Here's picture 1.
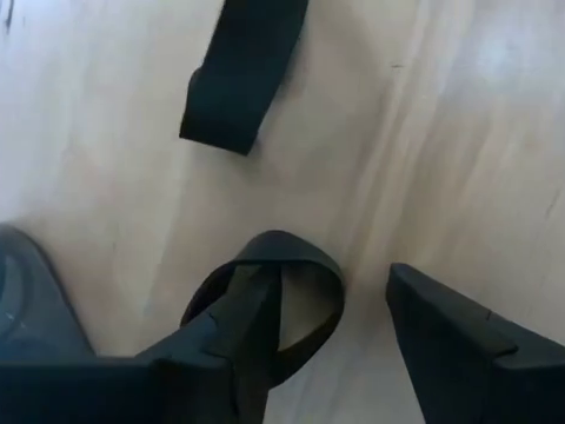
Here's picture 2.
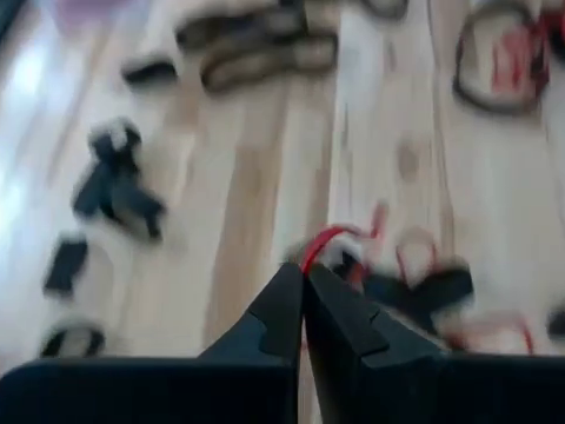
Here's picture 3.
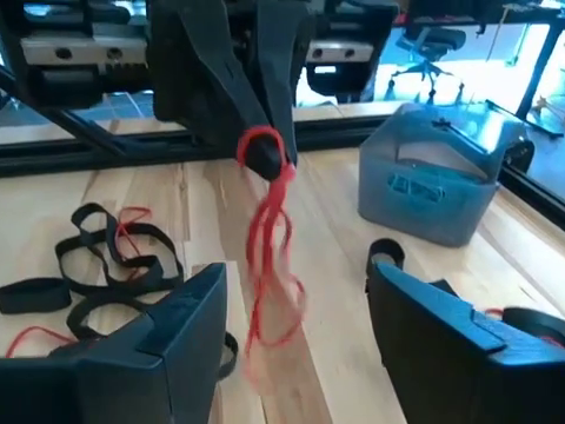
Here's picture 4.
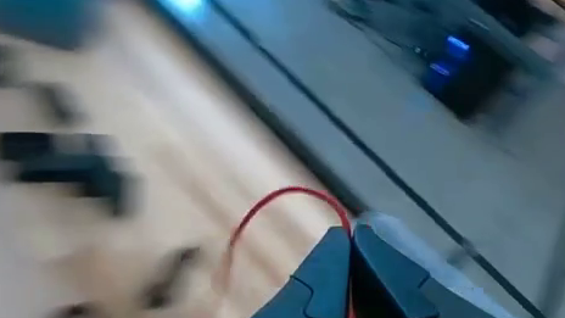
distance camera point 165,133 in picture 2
I'd estimate 37.0 centimetres.
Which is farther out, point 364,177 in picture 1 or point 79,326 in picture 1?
I'd go with point 79,326 in picture 1.
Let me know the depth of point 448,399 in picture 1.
I'd estimate 7.0 centimetres.
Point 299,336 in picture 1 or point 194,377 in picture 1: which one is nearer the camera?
Looks like point 194,377 in picture 1.
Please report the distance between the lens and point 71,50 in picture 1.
Point 71,50 in picture 1 sits about 11.8 centimetres away.
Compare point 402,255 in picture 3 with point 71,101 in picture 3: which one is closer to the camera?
Point 71,101 in picture 3 is in front.
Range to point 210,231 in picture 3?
Estimated at 41.6 centimetres.
